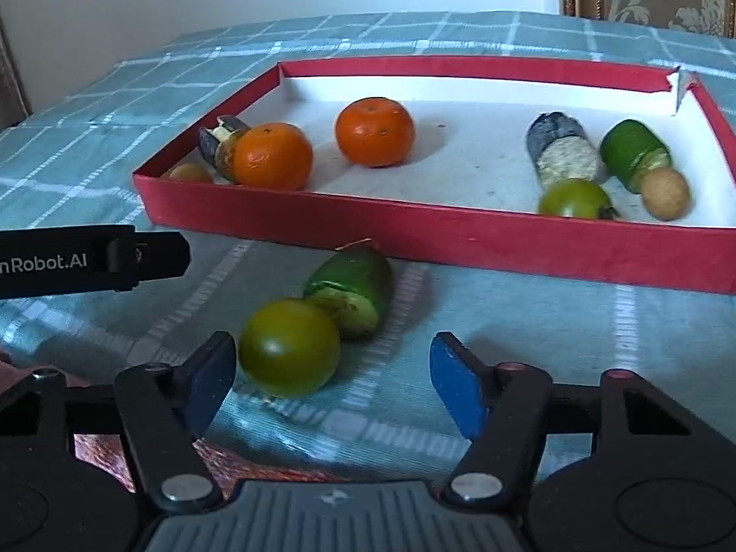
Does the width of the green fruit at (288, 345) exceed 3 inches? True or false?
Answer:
false
